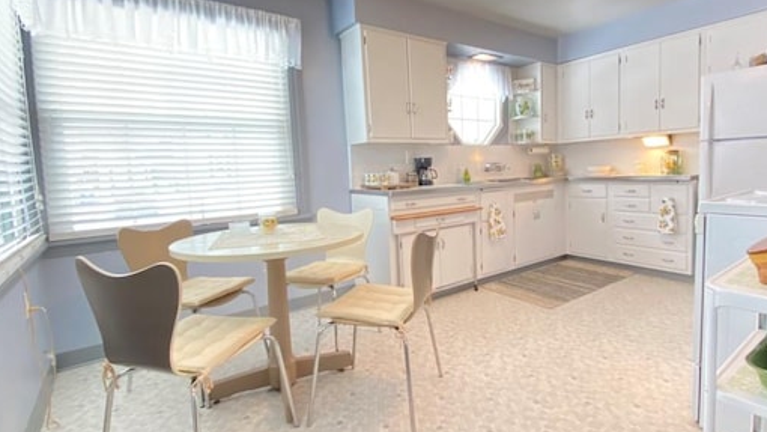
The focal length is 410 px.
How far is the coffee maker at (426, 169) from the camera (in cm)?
378.1
